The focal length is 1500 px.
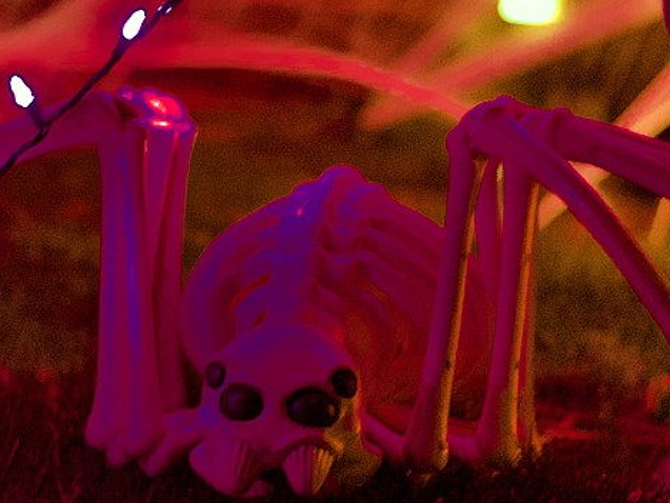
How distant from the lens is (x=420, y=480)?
3073 mm

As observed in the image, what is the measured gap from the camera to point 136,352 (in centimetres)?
311

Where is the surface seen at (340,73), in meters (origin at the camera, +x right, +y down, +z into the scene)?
(0.02, -0.56, 4.77)

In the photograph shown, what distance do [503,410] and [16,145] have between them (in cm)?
111

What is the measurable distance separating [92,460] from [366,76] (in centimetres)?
172

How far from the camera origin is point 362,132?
935cm

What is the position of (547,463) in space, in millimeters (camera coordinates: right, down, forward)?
(480, 478, 3356)

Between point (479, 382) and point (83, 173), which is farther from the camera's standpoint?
point (83, 173)

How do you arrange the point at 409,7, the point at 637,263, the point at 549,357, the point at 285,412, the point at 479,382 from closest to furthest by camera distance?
the point at 637,263 → the point at 285,412 → the point at 479,382 → the point at 549,357 → the point at 409,7

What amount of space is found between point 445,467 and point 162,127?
3.07 feet

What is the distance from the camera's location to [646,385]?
4431 mm

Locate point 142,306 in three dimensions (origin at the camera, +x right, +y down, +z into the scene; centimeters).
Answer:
(-40, 11, 309)

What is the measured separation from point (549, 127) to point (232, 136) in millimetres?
6318

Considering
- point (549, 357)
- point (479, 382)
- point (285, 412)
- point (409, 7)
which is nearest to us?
point (285, 412)

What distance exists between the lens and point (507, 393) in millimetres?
3051

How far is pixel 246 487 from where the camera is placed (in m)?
2.92

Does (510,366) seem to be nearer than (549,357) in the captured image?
Yes

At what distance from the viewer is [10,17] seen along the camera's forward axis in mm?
5146

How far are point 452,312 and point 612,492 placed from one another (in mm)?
605

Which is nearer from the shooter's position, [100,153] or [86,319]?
[100,153]

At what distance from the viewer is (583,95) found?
8342 millimetres

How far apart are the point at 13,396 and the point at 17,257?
2.13 meters

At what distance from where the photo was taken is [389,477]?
3.18 meters
